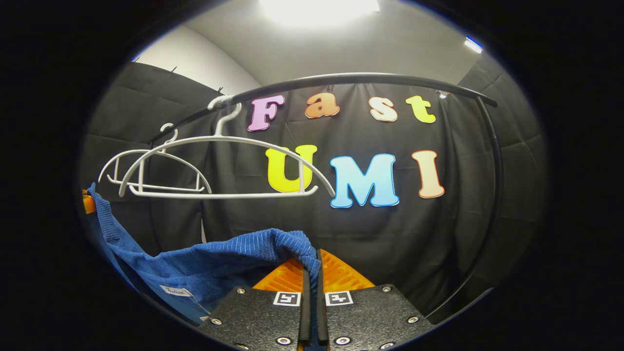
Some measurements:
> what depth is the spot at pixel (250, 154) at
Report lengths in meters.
Close to 0.965 meters.
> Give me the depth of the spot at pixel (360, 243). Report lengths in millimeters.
Depth: 739 millimeters.
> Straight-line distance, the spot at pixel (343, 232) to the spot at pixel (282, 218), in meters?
That's roughly 0.347 meters.
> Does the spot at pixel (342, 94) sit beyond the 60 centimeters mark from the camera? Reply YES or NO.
YES
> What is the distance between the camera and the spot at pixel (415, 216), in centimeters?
It's 68.5 centimeters away.
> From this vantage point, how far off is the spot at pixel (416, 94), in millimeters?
It's about 803 millimeters away.
